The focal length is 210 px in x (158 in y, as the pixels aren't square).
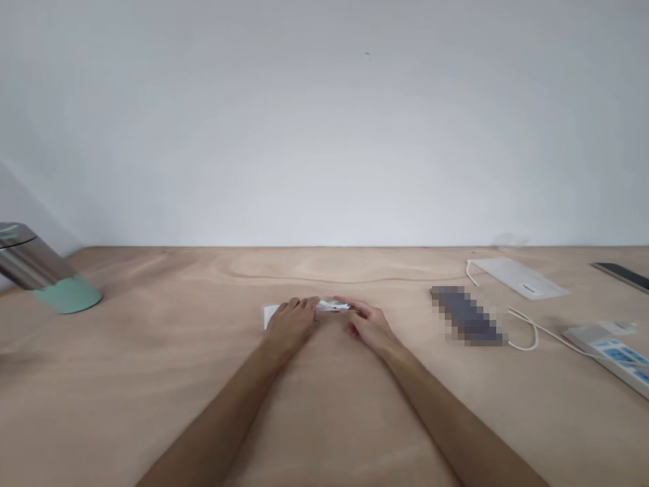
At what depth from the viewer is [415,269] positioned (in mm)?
605

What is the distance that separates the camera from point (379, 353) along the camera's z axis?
13.00 inches

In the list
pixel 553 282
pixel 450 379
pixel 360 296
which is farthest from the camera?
pixel 553 282

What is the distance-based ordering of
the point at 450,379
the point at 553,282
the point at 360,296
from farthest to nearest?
the point at 553,282 > the point at 360,296 > the point at 450,379

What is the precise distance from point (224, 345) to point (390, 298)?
0.353 meters

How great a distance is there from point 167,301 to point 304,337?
1.037 ft

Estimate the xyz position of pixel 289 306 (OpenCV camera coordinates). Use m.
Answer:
(-0.064, 0.153, 0.393)

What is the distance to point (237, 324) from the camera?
0.403 metres

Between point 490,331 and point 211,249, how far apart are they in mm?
758

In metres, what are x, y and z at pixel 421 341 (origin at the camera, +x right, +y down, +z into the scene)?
(0.180, 0.240, 0.386)

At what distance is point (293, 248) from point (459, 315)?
492mm

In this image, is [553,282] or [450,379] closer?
[450,379]

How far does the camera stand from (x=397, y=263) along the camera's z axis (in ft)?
2.062

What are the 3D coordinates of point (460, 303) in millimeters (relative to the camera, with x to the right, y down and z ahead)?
(301, 175, 458)

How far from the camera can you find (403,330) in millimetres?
409

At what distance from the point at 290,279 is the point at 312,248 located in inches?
7.31

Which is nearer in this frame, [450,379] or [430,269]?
[450,379]

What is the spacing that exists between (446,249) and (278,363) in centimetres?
68.2

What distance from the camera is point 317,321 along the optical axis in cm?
41.6

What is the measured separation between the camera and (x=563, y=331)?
0.426m

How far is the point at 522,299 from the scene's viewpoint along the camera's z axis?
50.3 centimetres

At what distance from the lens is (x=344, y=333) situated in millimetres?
395

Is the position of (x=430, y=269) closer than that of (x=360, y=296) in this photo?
No
